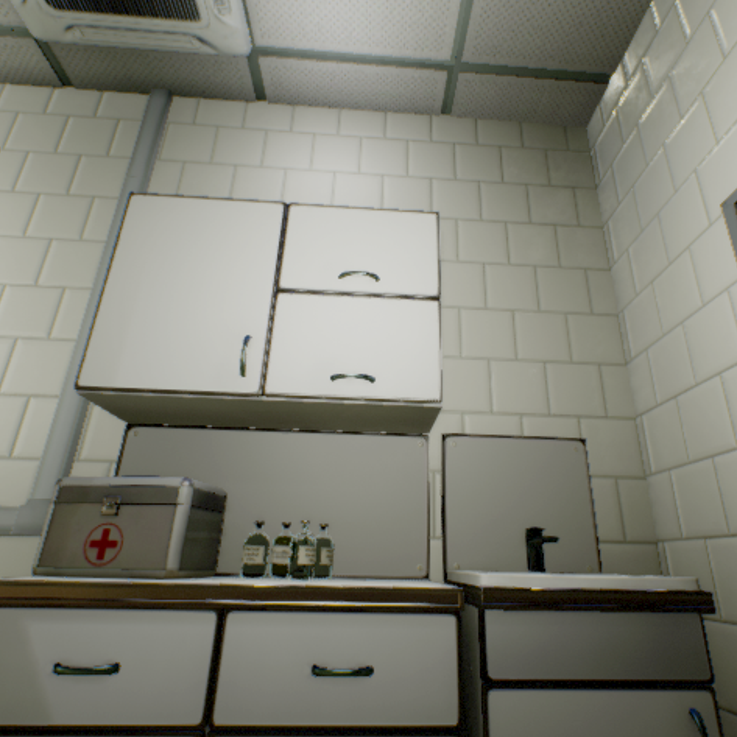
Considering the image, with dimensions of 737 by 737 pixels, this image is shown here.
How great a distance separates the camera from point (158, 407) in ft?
6.02

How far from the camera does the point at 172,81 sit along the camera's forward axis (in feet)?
8.58

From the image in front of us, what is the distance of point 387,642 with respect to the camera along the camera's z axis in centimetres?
128

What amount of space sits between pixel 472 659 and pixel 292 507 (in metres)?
0.87

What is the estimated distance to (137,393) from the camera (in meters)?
1.70

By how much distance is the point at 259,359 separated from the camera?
172 cm

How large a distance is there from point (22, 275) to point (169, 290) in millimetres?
965

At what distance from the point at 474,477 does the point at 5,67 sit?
3.06 meters

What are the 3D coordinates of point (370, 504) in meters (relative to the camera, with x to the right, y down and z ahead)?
(0.01, 0.52, 1.96)

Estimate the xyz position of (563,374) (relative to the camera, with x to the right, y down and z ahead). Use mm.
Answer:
(867, 25, 2156)

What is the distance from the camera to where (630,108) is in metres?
2.21

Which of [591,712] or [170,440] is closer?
[591,712]

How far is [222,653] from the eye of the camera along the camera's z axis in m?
1.27

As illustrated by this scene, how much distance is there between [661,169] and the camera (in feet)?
6.38

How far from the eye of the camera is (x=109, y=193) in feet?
8.10

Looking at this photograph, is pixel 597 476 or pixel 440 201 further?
pixel 440 201

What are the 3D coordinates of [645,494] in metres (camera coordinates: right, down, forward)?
(1.13, 0.51, 1.97)

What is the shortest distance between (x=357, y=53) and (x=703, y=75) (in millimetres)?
1517

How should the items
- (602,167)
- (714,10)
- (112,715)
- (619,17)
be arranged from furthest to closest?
(602,167), (619,17), (714,10), (112,715)

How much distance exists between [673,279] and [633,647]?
1305mm

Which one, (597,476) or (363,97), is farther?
(363,97)

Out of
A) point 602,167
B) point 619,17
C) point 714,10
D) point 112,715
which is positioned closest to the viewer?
point 112,715

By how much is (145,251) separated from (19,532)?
109 cm
